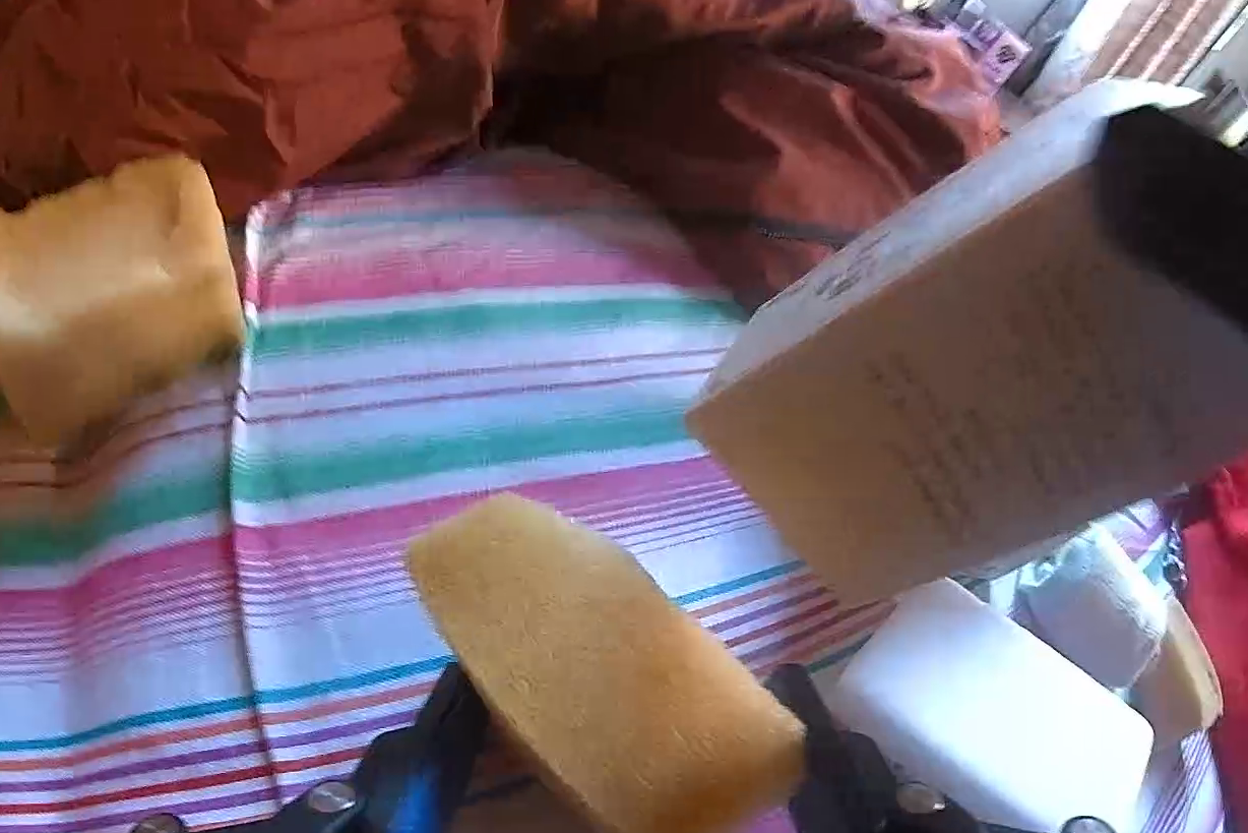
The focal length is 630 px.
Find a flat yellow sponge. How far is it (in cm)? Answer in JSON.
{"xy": [606, 674], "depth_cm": 8.8}
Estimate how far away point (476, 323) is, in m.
0.179
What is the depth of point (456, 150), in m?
0.202
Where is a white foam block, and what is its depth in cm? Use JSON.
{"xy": [992, 715], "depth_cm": 14.0}
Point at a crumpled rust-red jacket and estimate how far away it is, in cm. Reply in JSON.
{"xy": [392, 34], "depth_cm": 13.9}
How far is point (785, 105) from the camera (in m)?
0.203
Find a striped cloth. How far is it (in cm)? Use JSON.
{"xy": [453, 369], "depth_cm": 16.9}
